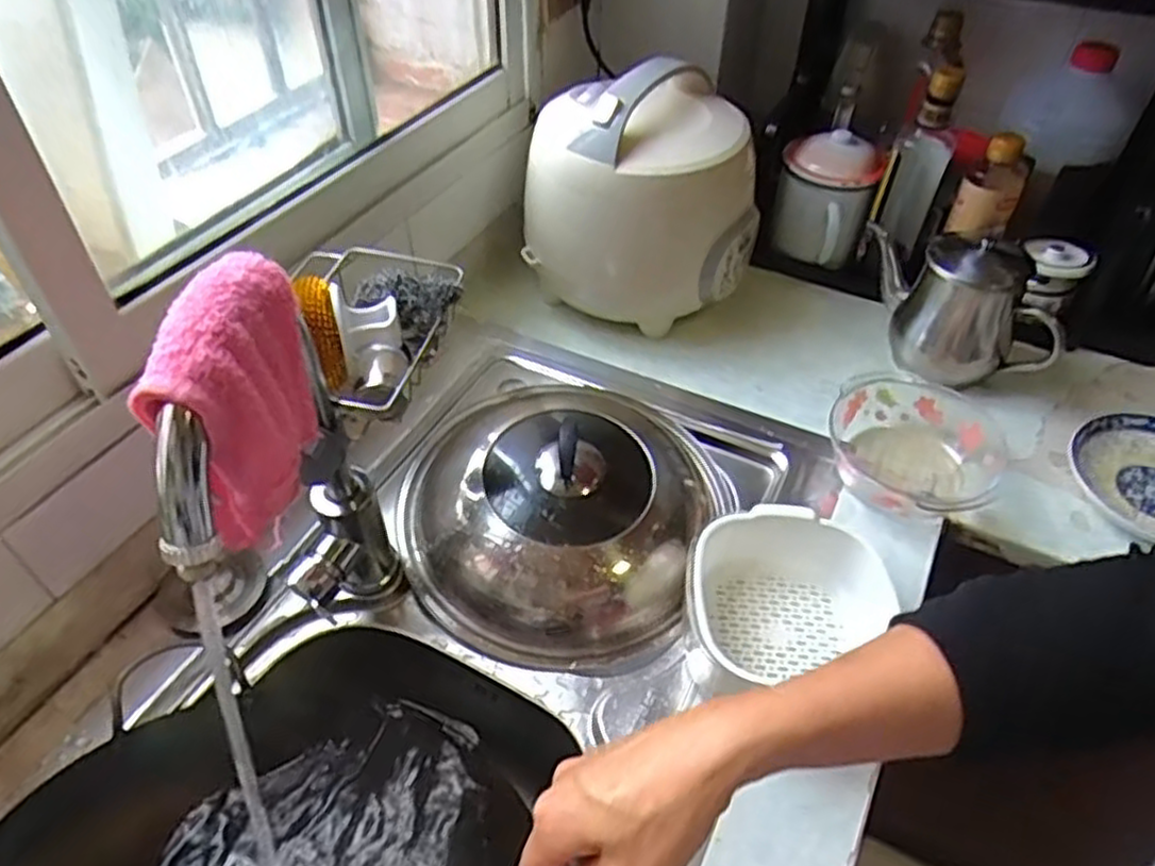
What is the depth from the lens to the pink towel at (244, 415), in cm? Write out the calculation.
Edges: (231, 251), (229, 550)
Physical size across the view ≈ 15.6 cm
Apparent size = √((231 - 229)² + (550 - 251)²) = 299 px
Focal length ≈ 790 px
Depth = focal length · physical size / apparent size = 790 · 15.6 / 299 = 41.2 cm
